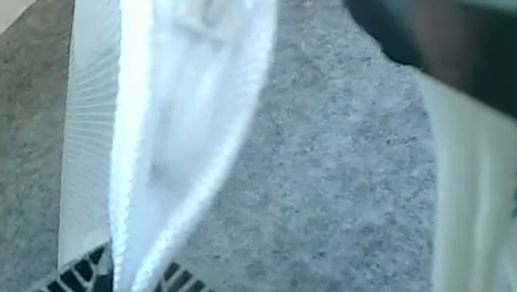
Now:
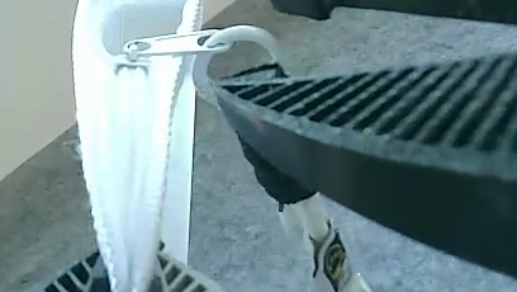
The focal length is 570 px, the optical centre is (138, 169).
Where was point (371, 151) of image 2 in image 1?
moved
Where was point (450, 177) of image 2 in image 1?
on the gripper
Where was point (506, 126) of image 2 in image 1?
on the gripper
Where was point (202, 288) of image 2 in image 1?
on the gripper
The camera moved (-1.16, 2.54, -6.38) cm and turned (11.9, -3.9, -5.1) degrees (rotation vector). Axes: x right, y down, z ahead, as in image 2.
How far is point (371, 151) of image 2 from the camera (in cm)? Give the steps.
In image 1: it moved, so can't triangulate
Depth by eye: about 8.9 cm
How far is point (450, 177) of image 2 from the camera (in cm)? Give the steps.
In image 1: it moves with the camera, so can't triangulate
Depth by eye: about 7.9 cm
